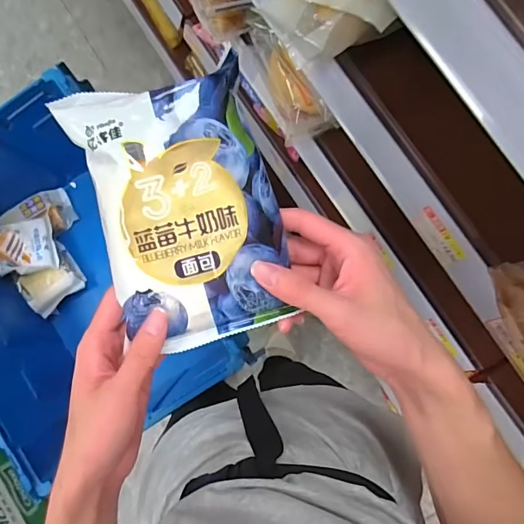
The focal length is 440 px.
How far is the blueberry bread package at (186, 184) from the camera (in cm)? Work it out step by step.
Endpoints: (113, 91), (186, 351)
Real span: about 18.7 cm
Apparent span = sqrt((186 - 113)^2 + (351 - 91)^2) = 270 px
Depth = focal length * real span / apparent span = 440 * 18.7 / 270 = 30.5 cm
